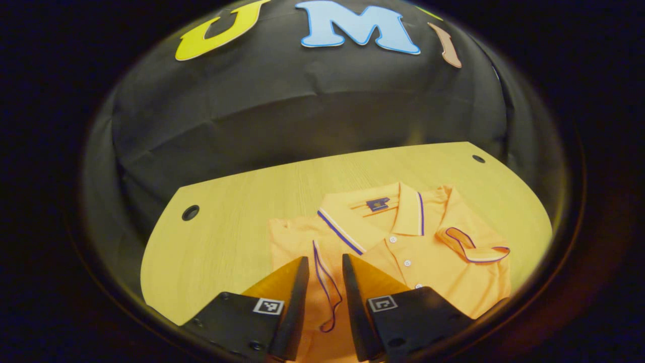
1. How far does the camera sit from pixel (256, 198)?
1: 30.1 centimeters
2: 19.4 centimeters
1: 30.1 centimeters
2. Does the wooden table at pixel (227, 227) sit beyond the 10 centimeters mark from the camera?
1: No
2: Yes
2: Yes
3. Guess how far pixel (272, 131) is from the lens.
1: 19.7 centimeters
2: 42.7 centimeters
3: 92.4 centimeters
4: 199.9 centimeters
2: 42.7 centimeters
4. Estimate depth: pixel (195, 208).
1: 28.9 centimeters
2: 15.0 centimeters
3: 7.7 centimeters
1: 28.9 centimeters
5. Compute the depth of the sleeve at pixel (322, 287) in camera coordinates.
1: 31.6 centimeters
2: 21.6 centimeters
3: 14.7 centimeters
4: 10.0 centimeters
3: 14.7 centimeters
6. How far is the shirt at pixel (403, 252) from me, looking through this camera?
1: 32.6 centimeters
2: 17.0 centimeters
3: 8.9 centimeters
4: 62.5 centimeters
2: 17.0 centimeters
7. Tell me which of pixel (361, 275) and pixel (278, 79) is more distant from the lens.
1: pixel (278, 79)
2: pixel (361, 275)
1: pixel (278, 79)
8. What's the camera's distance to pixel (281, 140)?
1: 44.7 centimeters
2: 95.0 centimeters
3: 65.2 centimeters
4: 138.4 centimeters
1: 44.7 centimeters
